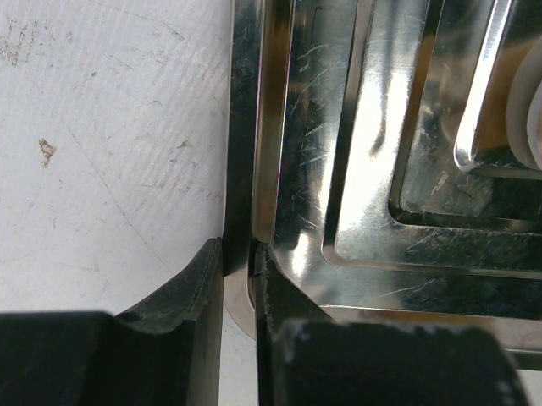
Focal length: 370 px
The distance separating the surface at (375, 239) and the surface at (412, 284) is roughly 29 mm.
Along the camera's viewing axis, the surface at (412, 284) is 162 mm out.
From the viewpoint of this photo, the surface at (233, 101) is 129 mm away.
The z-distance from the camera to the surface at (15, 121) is 132 mm.
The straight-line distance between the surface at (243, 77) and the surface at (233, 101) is 9 mm.
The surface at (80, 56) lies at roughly 125 mm from the camera.
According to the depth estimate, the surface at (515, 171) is 142 mm from the camera.
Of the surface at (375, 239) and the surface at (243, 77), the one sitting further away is the surface at (375, 239).
